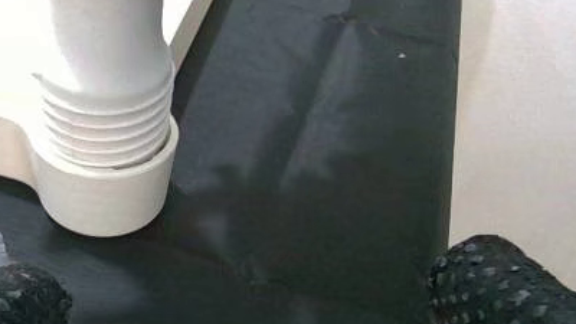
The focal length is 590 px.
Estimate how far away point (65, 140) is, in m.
0.210
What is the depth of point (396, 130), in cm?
31.6
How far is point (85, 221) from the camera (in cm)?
23.1
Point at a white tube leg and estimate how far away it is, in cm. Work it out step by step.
Location: (104, 140)
Opposite edges: (42, 98), (171, 100)
Size in the image = √((171 − 42)² + (100 − 98)²) = 129 px
Physical size ≈ 4.6 cm
Distance from the camera = focal length × physical size / size in the image = 590 × 4.6 / 129 = 21.0 cm
